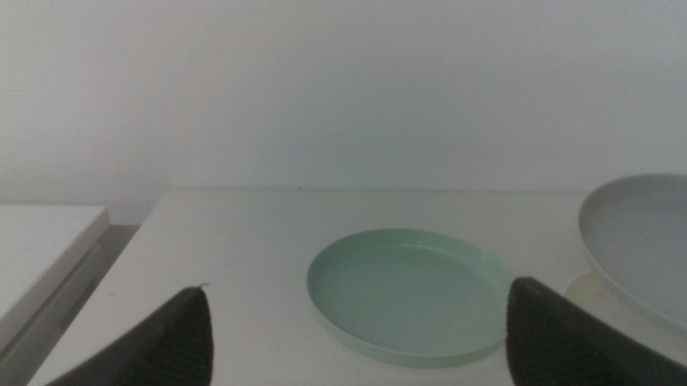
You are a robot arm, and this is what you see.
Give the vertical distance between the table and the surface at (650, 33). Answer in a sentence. Its height is 20.4 cm.
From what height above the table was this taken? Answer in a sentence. The camera is at 26.6 cm.
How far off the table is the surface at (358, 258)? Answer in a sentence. It's 0.0 cm up.
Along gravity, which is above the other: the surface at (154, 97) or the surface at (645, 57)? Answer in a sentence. The surface at (645, 57) is higher.
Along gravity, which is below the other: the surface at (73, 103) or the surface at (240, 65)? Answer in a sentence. It's the surface at (73, 103).
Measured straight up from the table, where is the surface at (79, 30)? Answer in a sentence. Its height is 19.8 cm.
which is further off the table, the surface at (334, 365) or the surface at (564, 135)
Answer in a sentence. It's the surface at (564, 135).
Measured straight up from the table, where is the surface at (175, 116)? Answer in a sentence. Its height is 9.8 cm.
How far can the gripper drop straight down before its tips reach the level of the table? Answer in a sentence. I'd estimate 18.8 cm.
